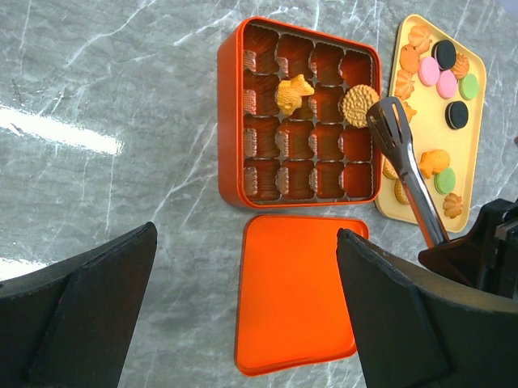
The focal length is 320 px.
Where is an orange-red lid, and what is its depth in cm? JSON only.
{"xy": [294, 323], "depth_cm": 39.1}
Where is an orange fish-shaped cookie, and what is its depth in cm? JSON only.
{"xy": [292, 89], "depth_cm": 32.8}
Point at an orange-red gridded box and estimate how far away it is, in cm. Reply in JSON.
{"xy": [286, 40], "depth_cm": 33.1}
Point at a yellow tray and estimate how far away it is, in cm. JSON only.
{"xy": [432, 133], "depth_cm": 50.3}
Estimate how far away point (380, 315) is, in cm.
9.7
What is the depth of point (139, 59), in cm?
30.7
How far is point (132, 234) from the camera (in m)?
0.128
